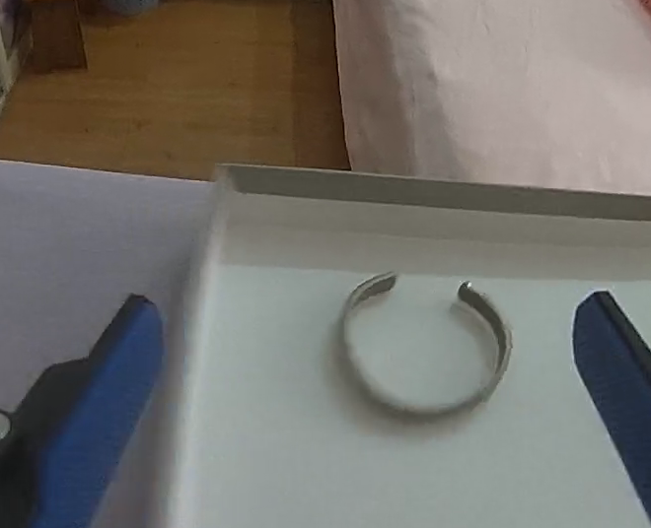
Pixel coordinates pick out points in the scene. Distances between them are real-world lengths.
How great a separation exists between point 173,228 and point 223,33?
1511 millimetres

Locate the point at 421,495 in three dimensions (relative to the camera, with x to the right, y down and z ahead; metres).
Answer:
(0.032, 0.083, 0.200)

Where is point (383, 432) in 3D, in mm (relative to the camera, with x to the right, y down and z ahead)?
(20, 62, 214)

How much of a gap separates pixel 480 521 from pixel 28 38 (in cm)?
166.9

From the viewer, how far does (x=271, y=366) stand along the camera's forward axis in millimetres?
226

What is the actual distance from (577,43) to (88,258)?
99.8cm

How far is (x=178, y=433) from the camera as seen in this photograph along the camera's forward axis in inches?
7.05

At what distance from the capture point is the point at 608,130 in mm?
837

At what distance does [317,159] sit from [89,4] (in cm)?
89.8

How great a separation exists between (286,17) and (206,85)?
0.404 meters

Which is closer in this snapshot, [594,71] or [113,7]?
[594,71]

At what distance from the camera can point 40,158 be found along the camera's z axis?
1.271 metres

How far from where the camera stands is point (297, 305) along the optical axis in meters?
0.243

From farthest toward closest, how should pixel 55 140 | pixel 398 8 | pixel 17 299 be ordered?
pixel 55 140
pixel 398 8
pixel 17 299

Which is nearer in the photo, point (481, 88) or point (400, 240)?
point (400, 240)

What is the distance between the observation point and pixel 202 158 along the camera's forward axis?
132.2cm

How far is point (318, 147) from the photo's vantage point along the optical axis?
54.07 inches

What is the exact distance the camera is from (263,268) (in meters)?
0.251

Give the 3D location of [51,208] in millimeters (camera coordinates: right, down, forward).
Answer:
(-126, -21, 259)

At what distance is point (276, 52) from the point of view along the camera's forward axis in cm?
157.6

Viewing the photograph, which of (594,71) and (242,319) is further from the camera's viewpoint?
(594,71)

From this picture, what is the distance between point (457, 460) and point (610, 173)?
0.696 metres

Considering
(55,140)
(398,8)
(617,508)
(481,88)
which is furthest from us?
(55,140)
